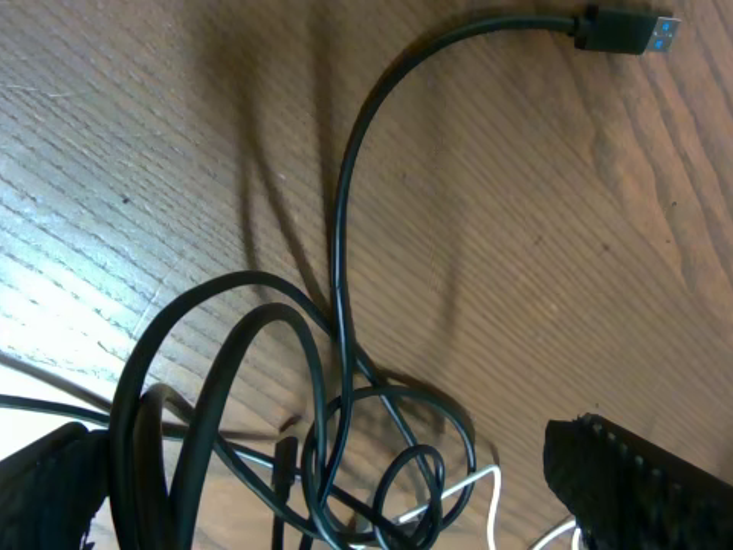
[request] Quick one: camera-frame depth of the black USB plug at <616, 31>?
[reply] 7.2 inches
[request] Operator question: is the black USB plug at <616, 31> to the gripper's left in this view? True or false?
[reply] False
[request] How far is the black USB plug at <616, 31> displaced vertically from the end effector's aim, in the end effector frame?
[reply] 2.9 inches up
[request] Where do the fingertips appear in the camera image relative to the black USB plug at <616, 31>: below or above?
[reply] Below
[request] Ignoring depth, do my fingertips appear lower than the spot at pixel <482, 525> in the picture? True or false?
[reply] False
